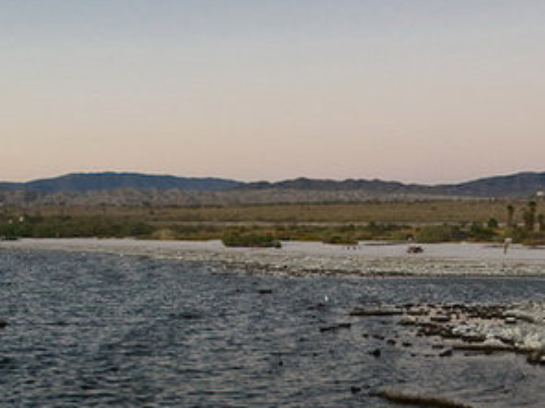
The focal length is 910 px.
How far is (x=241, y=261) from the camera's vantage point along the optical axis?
2343 inches

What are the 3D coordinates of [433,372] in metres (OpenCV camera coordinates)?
(3.45, 3.62, 19.15)

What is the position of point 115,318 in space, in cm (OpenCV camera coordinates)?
(-520, 389, 3138)

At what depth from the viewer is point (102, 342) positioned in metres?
25.9

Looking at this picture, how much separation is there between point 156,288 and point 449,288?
43.9 ft

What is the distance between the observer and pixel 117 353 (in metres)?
23.7

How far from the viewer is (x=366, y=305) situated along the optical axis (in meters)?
33.1

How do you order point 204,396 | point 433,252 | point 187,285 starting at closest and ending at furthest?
point 204,396
point 187,285
point 433,252

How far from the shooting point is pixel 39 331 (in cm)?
2871

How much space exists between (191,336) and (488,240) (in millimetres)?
46766

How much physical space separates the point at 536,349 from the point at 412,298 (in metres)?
15.0

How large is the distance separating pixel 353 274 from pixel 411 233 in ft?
102

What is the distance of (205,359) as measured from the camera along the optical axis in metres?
22.3

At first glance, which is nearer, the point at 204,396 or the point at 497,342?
the point at 204,396

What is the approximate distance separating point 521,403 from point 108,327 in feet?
54.0

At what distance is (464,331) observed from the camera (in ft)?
79.6

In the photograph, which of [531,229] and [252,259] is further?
[531,229]

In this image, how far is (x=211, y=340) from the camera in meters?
25.3

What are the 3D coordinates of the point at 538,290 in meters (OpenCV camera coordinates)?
(11.10, 3.59, 36.83)

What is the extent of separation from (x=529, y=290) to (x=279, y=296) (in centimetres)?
1041

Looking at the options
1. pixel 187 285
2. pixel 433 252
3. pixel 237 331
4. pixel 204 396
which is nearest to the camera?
pixel 204 396

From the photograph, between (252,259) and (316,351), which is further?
(252,259)

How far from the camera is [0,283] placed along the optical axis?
48453mm
